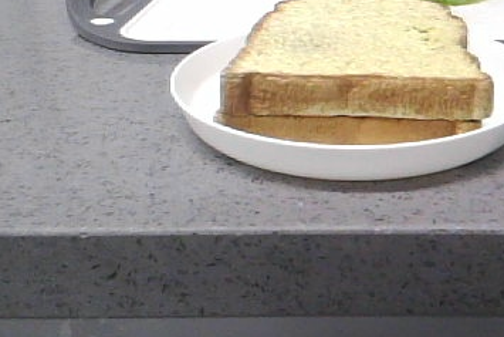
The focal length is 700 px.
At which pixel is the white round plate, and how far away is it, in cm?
(200, 77), 37.8 cm
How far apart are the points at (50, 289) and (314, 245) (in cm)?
10.3
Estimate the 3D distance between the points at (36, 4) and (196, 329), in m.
0.73
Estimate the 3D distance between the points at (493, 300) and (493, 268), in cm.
1.6
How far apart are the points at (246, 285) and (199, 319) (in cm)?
4.5
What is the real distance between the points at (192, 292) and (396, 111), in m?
0.11
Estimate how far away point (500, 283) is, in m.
0.27
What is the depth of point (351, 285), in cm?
26.8
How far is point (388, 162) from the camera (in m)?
0.28
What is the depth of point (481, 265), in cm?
26.4
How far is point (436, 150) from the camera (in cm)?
27.8
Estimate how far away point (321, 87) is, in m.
0.29
